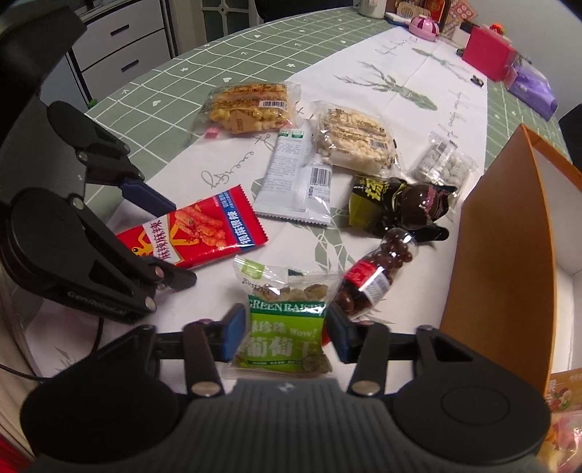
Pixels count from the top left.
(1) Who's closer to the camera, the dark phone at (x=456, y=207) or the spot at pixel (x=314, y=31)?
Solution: not in the image
(2) Give a pixel on the tabletop, and its distance along the optical axis in cm.
Solution: (x=225, y=171), 25 cm
